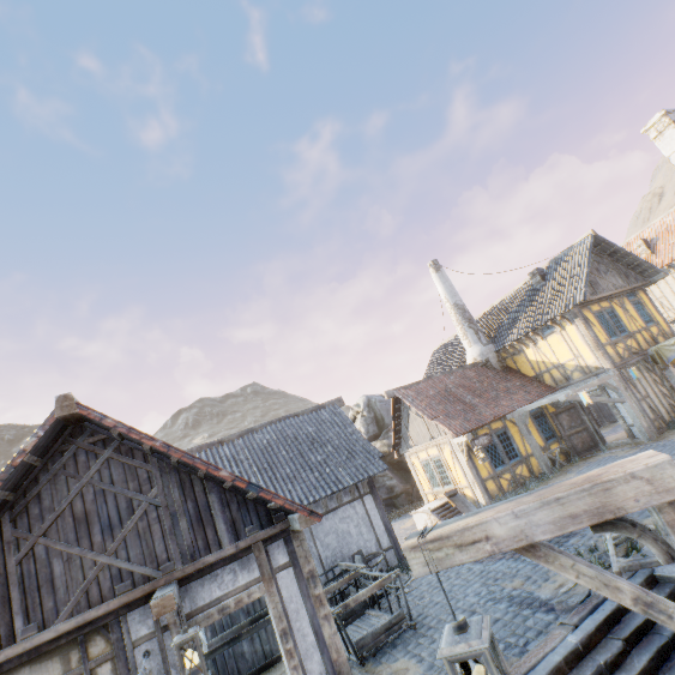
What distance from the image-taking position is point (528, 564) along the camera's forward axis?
864 centimetres

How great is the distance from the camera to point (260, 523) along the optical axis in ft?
21.0

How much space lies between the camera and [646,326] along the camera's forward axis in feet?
57.8

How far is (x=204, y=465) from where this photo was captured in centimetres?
590

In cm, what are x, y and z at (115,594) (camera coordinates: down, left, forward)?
(369, 317, 541)

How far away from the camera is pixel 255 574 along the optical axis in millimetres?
6286

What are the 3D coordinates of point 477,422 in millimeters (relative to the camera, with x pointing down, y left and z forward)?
(3539, -5760, 15607)

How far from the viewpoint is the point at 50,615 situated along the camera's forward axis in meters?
5.10

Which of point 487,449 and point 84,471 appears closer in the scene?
point 84,471

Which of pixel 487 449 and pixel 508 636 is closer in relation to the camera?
pixel 508 636

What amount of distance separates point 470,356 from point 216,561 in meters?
17.1

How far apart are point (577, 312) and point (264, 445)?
14.1m

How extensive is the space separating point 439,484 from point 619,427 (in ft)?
35.1

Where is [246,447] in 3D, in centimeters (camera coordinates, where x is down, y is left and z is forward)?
(387, 315, 1324)

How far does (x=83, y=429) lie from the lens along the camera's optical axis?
20.2ft

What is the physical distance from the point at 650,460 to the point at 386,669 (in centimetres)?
734

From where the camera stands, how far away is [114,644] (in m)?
5.34

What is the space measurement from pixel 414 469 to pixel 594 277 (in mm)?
12109

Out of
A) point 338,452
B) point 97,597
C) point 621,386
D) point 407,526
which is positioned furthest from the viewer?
point 407,526

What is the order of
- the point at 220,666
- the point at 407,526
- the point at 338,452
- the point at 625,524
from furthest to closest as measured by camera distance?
the point at 407,526 > the point at 338,452 > the point at 220,666 > the point at 625,524

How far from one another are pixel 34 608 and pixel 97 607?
77 cm

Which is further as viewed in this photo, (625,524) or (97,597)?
(97,597)

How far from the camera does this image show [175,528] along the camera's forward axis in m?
5.99
